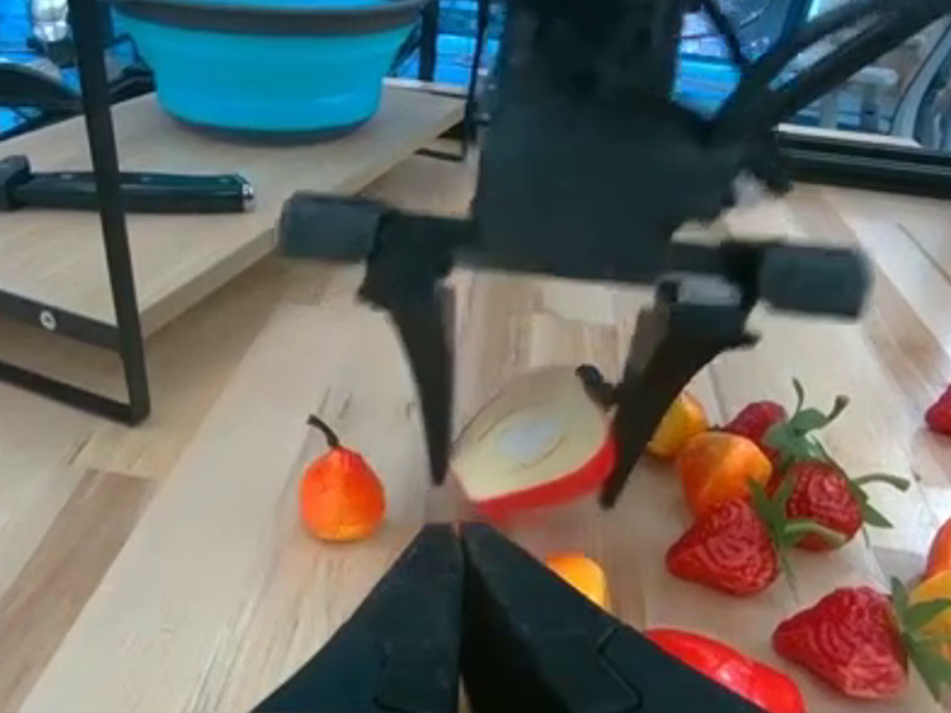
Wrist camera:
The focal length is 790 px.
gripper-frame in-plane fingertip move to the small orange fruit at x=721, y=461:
Right by 11.0 cm, down by 5.8 cm
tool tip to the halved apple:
15.9 cm
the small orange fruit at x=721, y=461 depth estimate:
29.0 cm
